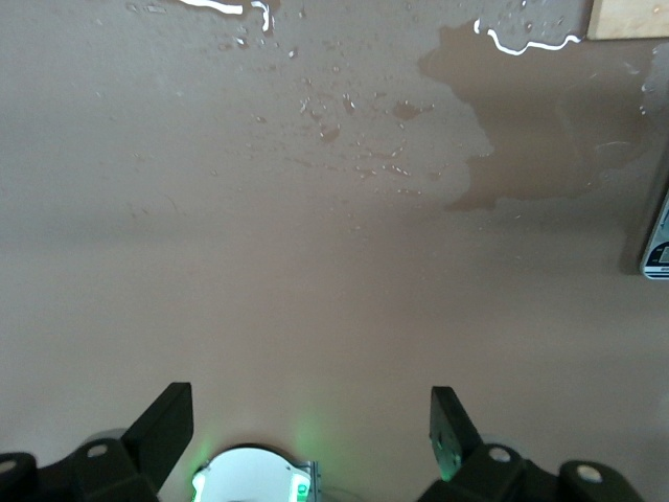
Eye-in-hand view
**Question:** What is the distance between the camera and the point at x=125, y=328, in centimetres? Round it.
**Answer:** The camera is 54 cm from the point at x=125, y=328.

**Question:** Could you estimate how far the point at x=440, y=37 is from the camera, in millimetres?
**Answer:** Its depth is about 389 mm.

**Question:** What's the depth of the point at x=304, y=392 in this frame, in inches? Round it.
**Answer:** Roughly 23 in from the viewpoint.

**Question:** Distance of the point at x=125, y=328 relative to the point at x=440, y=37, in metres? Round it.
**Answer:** That's roughly 0.51 m.

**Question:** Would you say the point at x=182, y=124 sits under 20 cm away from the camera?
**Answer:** No

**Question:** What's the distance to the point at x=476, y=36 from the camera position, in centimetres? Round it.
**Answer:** Its depth is about 39 cm.

